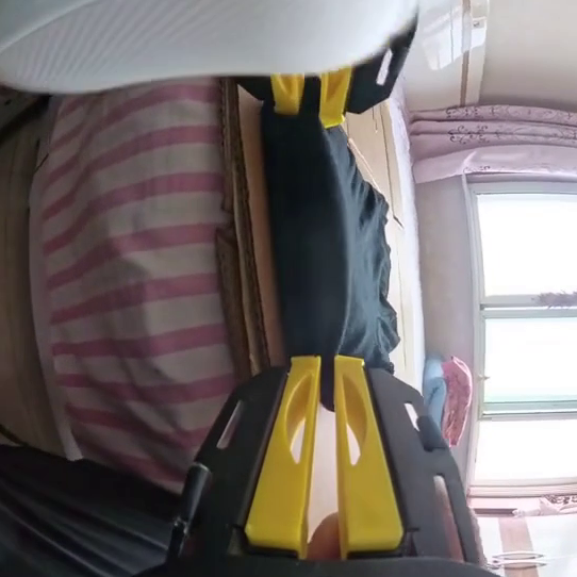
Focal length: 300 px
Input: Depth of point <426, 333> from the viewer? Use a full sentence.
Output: The range from the camera to point <426, 333> is 289.4 centimetres.
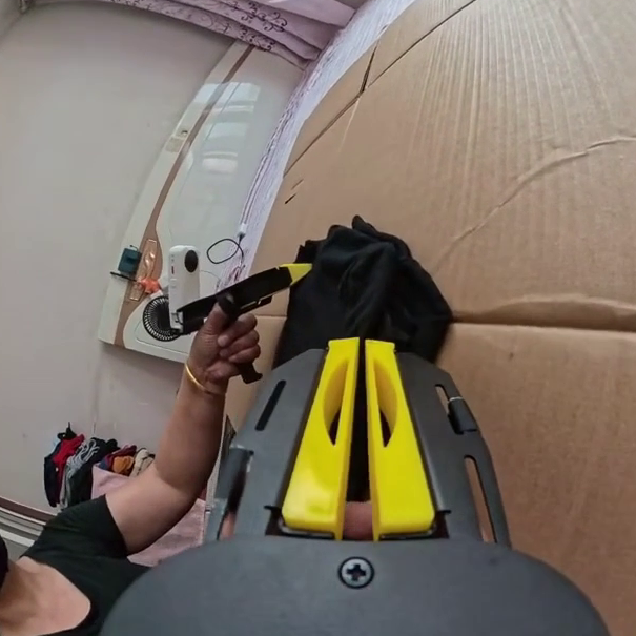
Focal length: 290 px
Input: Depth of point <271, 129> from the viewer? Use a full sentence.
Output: The range from the camera to point <271, 129> is 211.8 centimetres.
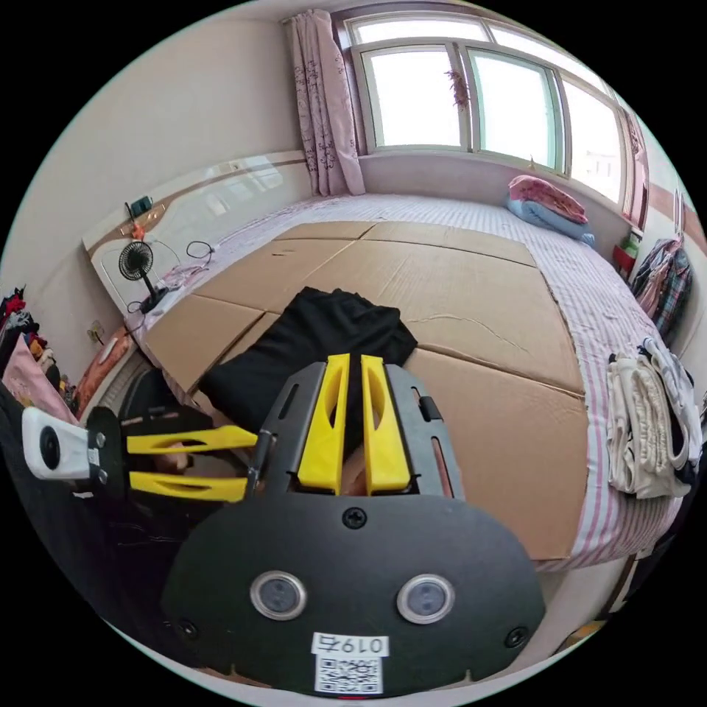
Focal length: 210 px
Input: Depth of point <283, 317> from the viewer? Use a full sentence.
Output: The range from the camera to point <283, 317> is 54.5 centimetres.
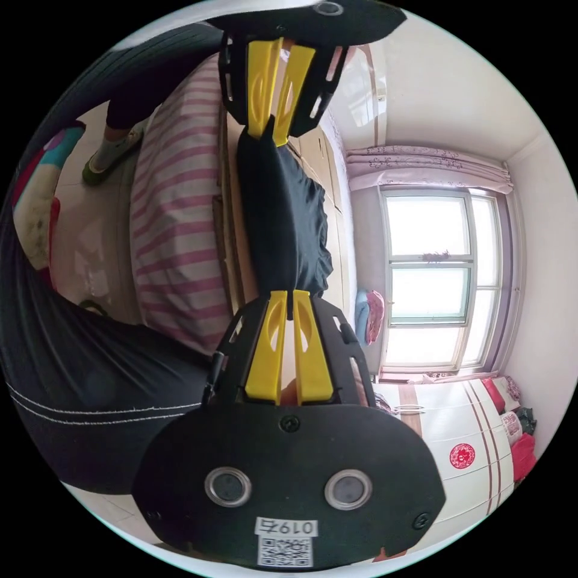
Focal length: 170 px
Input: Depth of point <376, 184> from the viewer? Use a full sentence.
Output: The range from the camera to point <376, 184> is 230.7 centimetres.
